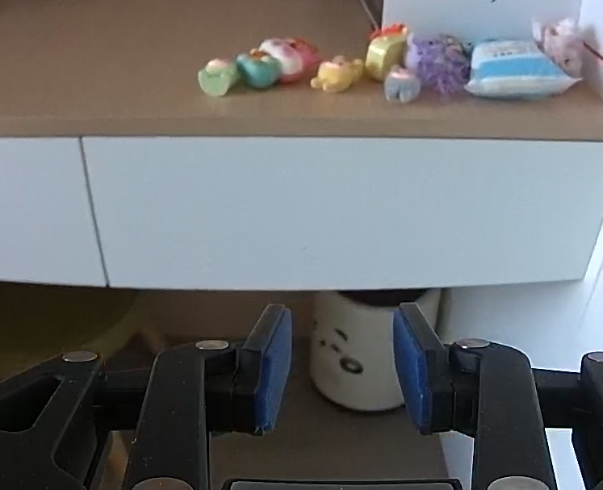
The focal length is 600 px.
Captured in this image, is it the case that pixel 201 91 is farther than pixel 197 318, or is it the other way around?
pixel 197 318

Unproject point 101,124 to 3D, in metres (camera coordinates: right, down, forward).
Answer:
(-0.163, -0.094, 0.465)

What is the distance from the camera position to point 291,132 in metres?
0.47

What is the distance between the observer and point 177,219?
51.8 centimetres

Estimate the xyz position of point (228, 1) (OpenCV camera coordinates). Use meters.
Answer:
(-0.096, -0.305, 0.718)

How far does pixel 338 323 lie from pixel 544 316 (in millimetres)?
408

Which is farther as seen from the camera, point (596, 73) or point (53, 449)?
point (596, 73)

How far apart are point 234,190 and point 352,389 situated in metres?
0.67

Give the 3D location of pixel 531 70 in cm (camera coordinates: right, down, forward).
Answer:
(19.1, -14.3, 46.3)

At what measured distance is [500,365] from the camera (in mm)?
95

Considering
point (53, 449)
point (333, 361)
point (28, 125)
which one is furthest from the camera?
point (333, 361)

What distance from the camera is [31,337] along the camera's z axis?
88.1cm

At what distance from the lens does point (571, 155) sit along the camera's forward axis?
478 millimetres

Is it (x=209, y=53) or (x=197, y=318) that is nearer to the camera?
(x=209, y=53)

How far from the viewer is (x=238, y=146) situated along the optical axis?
0.48 m

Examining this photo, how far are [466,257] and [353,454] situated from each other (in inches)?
27.32

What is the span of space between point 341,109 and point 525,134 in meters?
0.15

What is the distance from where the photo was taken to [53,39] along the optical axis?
23.90 inches

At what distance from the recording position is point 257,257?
54.4cm

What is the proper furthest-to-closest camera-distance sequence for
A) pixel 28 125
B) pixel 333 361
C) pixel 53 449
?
pixel 333 361, pixel 28 125, pixel 53 449

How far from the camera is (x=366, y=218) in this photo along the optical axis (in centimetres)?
51.7

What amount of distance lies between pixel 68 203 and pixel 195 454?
481mm

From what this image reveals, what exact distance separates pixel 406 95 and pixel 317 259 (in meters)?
0.17
